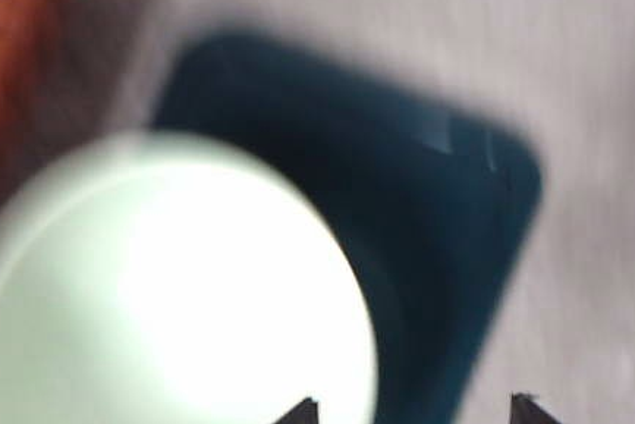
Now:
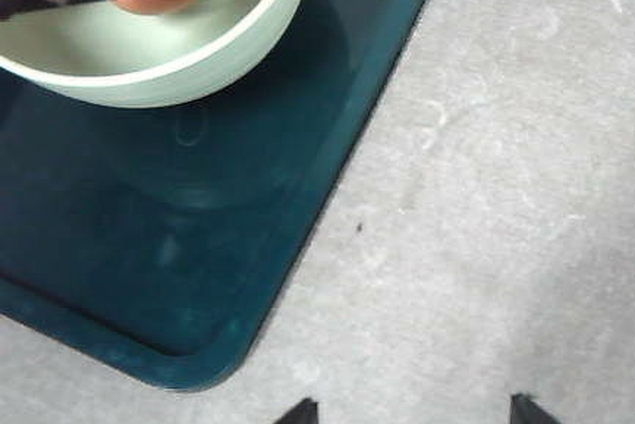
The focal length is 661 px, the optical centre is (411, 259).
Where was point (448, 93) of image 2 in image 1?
out of view
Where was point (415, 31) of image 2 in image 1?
[476, 378]
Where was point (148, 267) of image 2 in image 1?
out of view
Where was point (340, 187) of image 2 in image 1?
out of view
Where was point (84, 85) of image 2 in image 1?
out of view
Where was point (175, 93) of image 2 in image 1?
out of view
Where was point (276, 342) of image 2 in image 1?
out of view
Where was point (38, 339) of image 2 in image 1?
out of view
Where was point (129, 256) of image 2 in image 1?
out of view
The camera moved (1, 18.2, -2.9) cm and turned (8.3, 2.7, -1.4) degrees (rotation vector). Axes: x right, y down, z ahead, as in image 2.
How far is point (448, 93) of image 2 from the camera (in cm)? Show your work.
Same point in image 1: out of view, so can't triangulate
Depth ≈ 27.5 cm
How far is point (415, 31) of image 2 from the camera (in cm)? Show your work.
Same point in image 1: (476, 378)
Lens distortion: small
Corrected for the turn = (476, 378) rotated by (-8.3, -2.7, 1.4) degrees = (442, 481)
Disparity in y = 481 - 31 = 450 px
Pixels from centre = 481 - 259 = 222 px
Depth = (focal length · move down - pixels from centre · move ahead) / disparity = (661 · 18.2 - 222 · (-2.9)) / 450 = (12030.2 - (-643.8)) / 450 = 12674 / 450 = 28.2 cm
